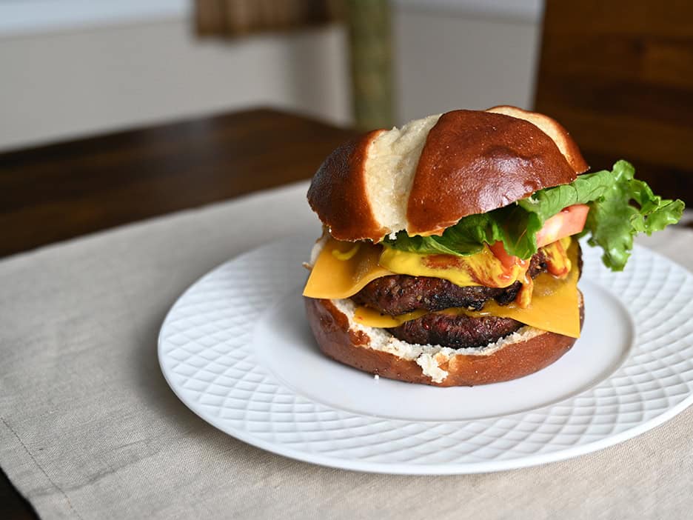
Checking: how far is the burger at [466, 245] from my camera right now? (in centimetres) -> 47.1
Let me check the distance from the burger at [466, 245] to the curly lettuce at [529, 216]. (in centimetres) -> 2.9
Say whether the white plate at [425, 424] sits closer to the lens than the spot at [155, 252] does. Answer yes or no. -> Yes.
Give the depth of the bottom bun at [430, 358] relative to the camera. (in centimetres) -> 47.1
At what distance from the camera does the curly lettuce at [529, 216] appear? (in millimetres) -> 460
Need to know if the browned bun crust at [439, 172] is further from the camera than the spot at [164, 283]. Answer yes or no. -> No.
